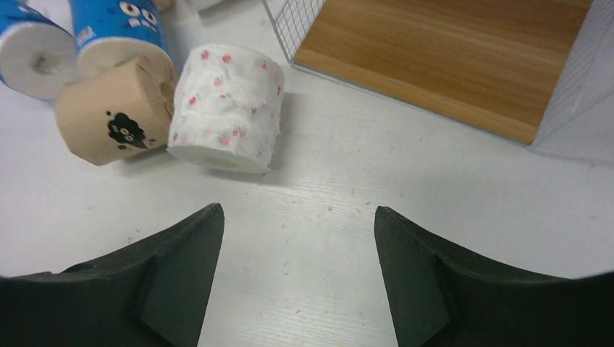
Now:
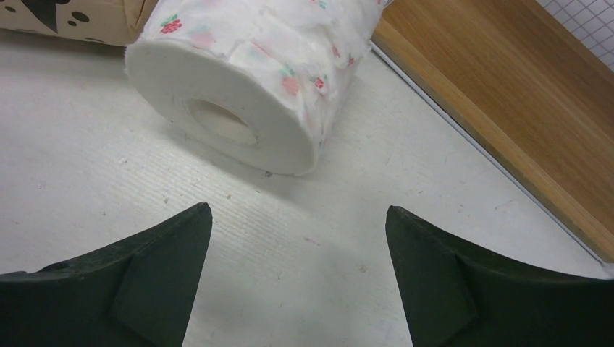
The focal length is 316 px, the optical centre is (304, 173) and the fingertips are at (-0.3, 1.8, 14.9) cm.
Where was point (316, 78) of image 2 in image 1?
[233, 131]
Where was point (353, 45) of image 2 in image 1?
[253, 102]
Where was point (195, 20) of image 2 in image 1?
[180, 132]
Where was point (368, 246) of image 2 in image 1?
[330, 194]
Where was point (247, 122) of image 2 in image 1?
[223, 158]
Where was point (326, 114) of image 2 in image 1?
[249, 142]
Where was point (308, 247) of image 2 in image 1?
[295, 206]
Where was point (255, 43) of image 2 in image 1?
[203, 131]
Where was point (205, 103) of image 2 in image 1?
[206, 157]
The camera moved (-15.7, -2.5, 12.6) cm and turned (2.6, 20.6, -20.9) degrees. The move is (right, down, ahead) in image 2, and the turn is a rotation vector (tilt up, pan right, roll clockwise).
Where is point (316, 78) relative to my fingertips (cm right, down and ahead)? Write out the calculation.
Match in image 1: (233, 131)
Lens distortion: small
With the camera's turn undone = (233, 131) rotated by (-2.6, -20.6, 20.9) degrees = (122, 92)
Disparity in x = 122 - 316 = -194 px
Pixels from centre = 122 - 304 = -182 px
Depth = (focal length * move right - pixels from centre * move ahead) / disparity = (316 * (-15.7) - (-182) * 12.6) / (-194) = (-4961.2 - (-2293.2)) / (-194) = -2668 / (-194) = 13.8 cm
Right of the camera = (x - centre x) * depth / focal length = (316 - 304) * 13.8 / 316 = 0.5 cm
Down from the camera = (y - centre y) * depth / focal length = (78 - 173) * 13.8 / 316 = -4.1 cm
From the fingertips = (right, down, depth) - fingertips = (0.5, -4.1, 13.8) - (-0.3, 1.8, 14.9) = (0.8, -5.9, -1.1) cm
If I closed now, would that point be between the fingertips? no
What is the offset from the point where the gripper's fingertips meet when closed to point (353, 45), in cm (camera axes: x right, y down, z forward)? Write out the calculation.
Match in image 1: (253, 102)
Lens distortion: small
With the camera's turn undone = (253, 102) rotated by (-2.6, -20.6, 20.9) degrees = (159, 72)
Disparity in x = 159 - 353 = -194 px
Pixels from centre = 159 - 304 = -145 px
Depth = (focal length * move right - pixels from centre * move ahead) / disparity = (316 * (-15.7) - (-145) * 12.6) / (-194) = (-4961.2 - (-1827)) / (-194) = -3134.2 / (-194) = 16.2 cm
Right of the camera = (x - centre x) * depth / focal length = (353 - 304) * 16.2 / 316 = 2.5 cm
Down from the camera = (y - centre y) * depth / focal length = (45 - 173) * 16.2 / 316 = -6.6 cm
From the fingertips = (right, down, depth) - fingertips = (2.5, -6.6, 16.2) - (-0.3, 1.8, 14.9) = (2.8, -8.4, 1.3) cm
If I closed now, would that point be between the fingertips? no
